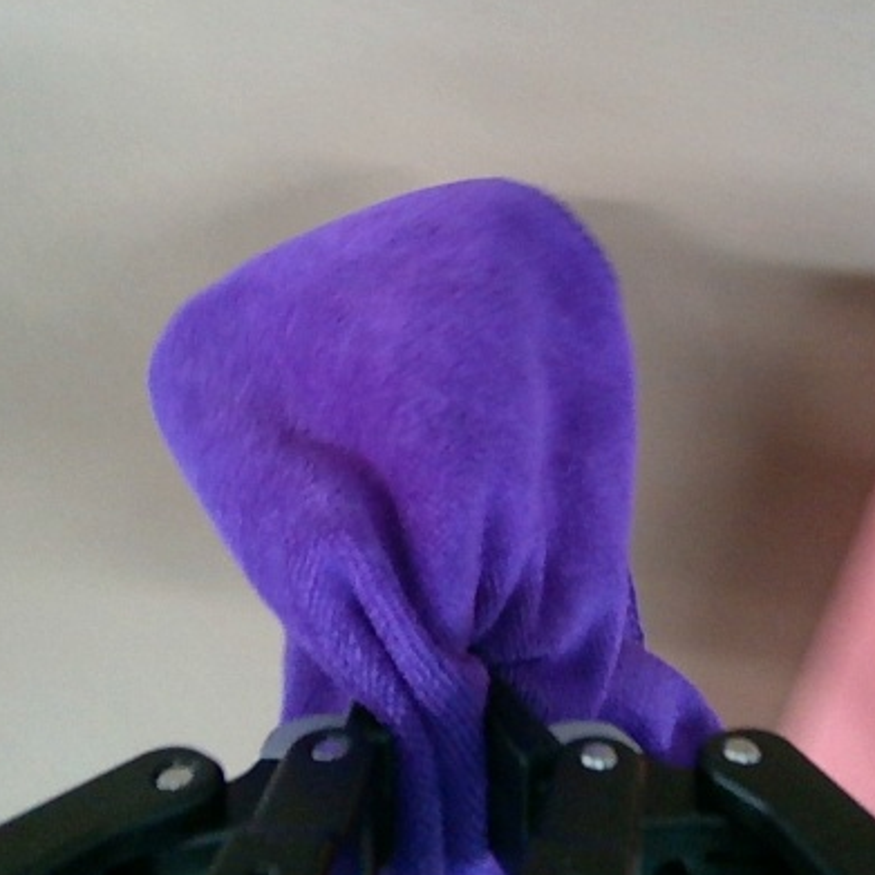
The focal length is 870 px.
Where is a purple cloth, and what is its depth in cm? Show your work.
Position in the image: (394, 399)
Endpoints: (283, 620), (632, 469)
Size in pixels = √((632 − 283)² + (620 − 469)²) = 380 px
Real size ≈ 6.3 cm
Distance = focal length × real size ÷ size in pixels = 870 × 6.3 ÷ 380 = 14.4 cm
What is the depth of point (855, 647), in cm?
34.7
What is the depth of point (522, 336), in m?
0.150
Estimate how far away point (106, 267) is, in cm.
29.6
